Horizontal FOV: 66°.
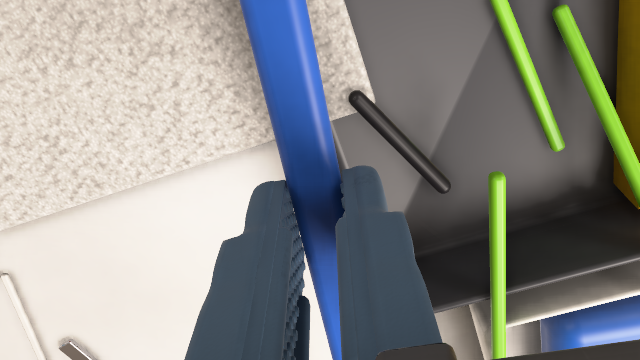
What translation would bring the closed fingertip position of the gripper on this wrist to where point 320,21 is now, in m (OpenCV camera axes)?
(0.000, -0.097, 0.117)

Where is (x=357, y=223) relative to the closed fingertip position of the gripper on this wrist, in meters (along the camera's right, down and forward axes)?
(0.008, 0.000, -0.036)

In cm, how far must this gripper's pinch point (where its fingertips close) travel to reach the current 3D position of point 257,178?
17.8

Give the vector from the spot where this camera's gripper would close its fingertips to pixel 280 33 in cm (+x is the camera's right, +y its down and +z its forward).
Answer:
(-1.0, -4.6, -3.4)

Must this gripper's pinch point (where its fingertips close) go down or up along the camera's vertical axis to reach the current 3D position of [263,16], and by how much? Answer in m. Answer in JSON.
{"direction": "up", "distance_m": 0.049}

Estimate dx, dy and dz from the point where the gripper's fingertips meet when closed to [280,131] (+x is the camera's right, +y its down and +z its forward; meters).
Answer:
(-0.011, -0.023, -0.020)

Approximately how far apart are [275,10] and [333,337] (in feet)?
0.357

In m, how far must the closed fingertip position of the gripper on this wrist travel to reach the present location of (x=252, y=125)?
0.156

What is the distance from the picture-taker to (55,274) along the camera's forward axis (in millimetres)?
362

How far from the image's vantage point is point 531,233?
12.75 inches

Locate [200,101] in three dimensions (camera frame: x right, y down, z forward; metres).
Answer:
(-0.070, -0.046, 0.291)

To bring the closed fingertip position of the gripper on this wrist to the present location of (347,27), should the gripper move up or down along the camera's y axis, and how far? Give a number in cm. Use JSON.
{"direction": "up", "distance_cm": 9.4}

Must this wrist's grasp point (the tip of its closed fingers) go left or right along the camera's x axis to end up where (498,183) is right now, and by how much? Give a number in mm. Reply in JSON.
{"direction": "right", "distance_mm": 89}

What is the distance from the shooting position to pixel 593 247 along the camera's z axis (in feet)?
0.965

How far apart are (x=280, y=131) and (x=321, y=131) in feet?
0.036

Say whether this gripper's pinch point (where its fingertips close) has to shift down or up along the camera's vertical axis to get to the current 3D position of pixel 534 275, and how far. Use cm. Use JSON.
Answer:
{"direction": "down", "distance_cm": 4.6}

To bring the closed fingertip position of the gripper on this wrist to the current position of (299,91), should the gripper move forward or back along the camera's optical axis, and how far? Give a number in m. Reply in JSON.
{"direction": "back", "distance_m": 0.027}

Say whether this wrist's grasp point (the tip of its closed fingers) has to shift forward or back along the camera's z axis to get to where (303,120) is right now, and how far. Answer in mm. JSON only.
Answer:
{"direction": "back", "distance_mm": 23}

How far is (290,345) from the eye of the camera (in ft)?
0.358
